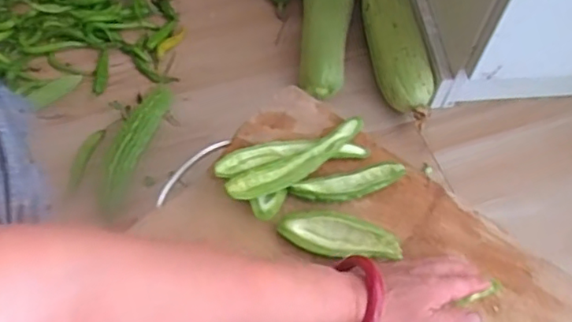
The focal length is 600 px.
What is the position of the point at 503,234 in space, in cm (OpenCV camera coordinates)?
(20.5, 7.0, 57.1)

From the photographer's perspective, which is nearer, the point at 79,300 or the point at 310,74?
the point at 79,300

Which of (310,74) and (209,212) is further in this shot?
(310,74)

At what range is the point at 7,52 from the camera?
921 mm

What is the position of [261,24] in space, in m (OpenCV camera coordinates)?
(-0.042, -0.229, 1.010)

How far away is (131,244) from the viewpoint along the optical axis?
32.7cm

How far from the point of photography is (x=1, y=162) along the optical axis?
0.401 meters

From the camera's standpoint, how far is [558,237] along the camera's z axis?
2.718ft

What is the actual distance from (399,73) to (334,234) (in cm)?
40.1

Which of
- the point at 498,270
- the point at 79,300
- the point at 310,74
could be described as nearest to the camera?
the point at 79,300

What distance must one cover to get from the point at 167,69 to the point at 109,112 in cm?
11.6

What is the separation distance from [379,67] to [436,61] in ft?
0.277

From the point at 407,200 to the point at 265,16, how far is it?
54.3 cm

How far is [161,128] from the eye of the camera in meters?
0.887

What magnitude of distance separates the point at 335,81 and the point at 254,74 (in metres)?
0.137

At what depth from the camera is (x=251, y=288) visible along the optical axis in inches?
14.32

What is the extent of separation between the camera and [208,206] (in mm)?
573

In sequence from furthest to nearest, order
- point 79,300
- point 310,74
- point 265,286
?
1. point 310,74
2. point 265,286
3. point 79,300

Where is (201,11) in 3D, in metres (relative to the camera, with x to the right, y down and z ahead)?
(-0.143, -0.251, 1.016)

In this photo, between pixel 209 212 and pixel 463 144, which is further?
pixel 463 144

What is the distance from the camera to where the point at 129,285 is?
0.311 meters

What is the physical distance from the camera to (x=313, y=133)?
614 millimetres

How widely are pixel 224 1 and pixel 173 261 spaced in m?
0.771
